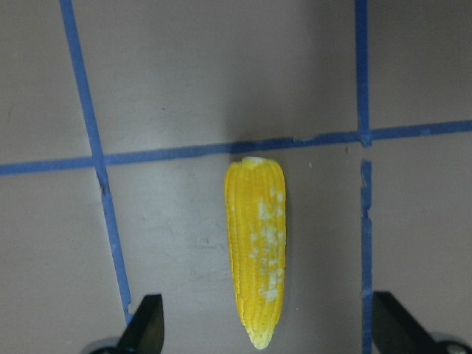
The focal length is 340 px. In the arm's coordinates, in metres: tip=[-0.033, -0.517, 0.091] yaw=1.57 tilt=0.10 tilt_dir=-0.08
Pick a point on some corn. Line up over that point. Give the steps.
Corn: pixel (254, 184)
Going straight down, the gripper lands at: (255, 220)
Offset right in the image ≈ -0.001 m
Offset up in the image ≈ 0.028 m
Image right, in the arm's axes = (cos(yaw), sin(yaw)) = (cos(1.57), sin(1.57)) = (0.001, 1.000)
Image up, in the arm's axes = (-sin(yaw), cos(yaw)) = (-1.000, 0.001)
Move = offset right × image right + offset up × image up = -0.001 × (0.001, 1.000) + 0.028 × (-1.000, 0.001) = (-0.028, -0.001) m
Target = tip + move = (-0.033, -0.517) + (-0.028, -0.001) = (-0.061, -0.518) m
Length of the move = √((-0.028)² + (-0.001)²) = 0.028 m
Lined up already (within 0.02 m)? 0.028 ≥ 0.02, so no
